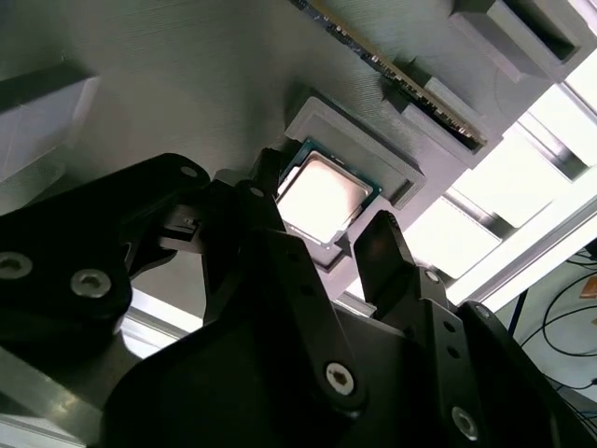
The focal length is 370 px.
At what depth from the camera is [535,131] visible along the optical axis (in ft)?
0.509

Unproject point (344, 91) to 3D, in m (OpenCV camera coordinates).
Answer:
(0.018, -0.049, 0.140)

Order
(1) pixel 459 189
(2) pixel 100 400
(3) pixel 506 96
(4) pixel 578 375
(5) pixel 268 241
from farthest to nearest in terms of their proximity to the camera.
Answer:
(4) pixel 578 375, (1) pixel 459 189, (3) pixel 506 96, (5) pixel 268 241, (2) pixel 100 400

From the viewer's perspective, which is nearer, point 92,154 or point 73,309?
point 73,309

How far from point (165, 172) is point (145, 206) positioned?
0.017 meters

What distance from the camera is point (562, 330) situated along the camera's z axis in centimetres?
123.9

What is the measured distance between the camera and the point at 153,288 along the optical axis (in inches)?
7.64

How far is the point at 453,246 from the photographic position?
0.187m

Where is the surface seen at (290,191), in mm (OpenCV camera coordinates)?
(-3, -12, 148)

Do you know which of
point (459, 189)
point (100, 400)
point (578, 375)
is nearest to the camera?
point (100, 400)

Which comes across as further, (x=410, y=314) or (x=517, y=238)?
(x=517, y=238)

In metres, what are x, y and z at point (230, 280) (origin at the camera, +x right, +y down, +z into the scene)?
(-0.017, 0.015, 0.097)

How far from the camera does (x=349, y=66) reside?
135 millimetres

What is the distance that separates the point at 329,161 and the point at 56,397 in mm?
111

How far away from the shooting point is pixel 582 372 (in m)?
1.354

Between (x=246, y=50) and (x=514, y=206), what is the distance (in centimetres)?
14.0

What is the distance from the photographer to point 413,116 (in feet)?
0.395

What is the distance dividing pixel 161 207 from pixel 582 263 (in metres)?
1.324

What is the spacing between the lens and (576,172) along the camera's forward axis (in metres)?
0.166

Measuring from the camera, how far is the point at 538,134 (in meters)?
0.156

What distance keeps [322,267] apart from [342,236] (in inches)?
0.67

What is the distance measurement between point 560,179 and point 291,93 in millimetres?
129

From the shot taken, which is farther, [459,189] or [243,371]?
[459,189]
